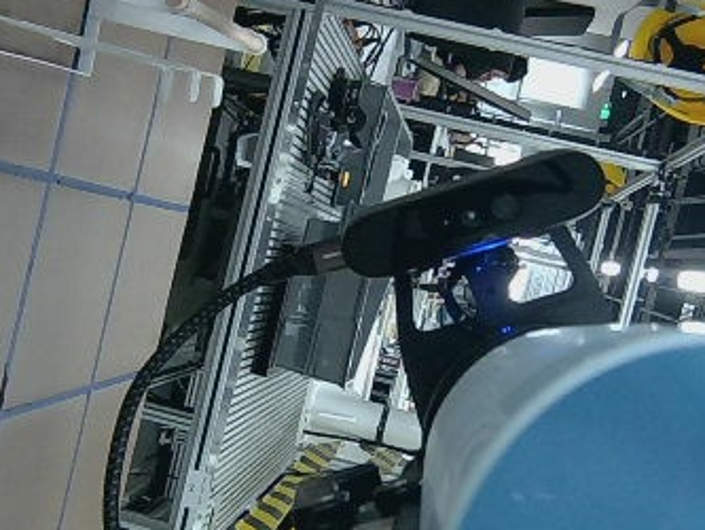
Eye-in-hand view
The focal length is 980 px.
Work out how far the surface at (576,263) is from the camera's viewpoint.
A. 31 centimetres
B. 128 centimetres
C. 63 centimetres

A. 31 centimetres

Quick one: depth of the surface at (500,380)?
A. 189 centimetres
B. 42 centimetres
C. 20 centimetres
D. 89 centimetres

C. 20 centimetres

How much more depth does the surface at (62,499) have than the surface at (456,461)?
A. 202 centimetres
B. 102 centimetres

B. 102 centimetres

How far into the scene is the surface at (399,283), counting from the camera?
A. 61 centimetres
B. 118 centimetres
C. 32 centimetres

C. 32 centimetres

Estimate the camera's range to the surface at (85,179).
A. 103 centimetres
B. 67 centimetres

A. 103 centimetres

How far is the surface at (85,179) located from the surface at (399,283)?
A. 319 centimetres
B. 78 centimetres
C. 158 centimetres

B. 78 centimetres

